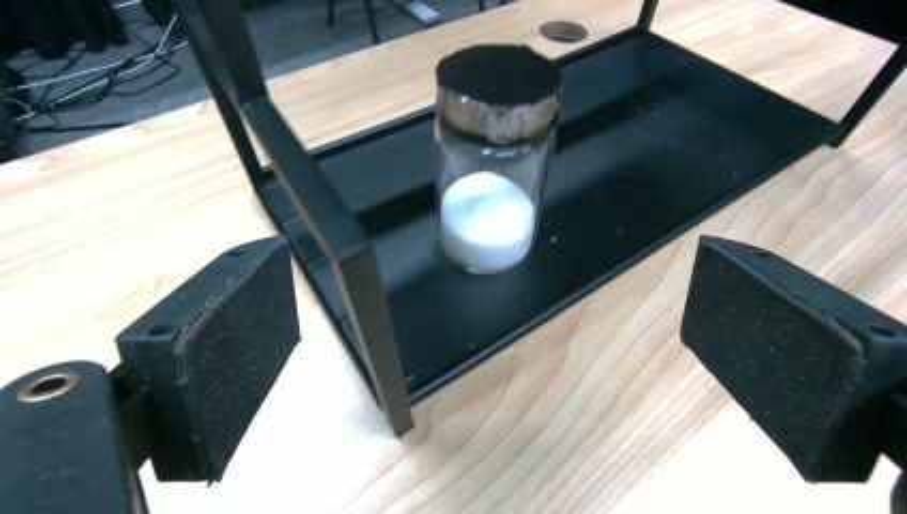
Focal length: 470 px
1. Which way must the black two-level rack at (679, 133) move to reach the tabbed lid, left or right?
Left
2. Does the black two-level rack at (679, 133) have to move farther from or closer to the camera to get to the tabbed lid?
Closer
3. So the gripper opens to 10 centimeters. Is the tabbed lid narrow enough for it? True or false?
True
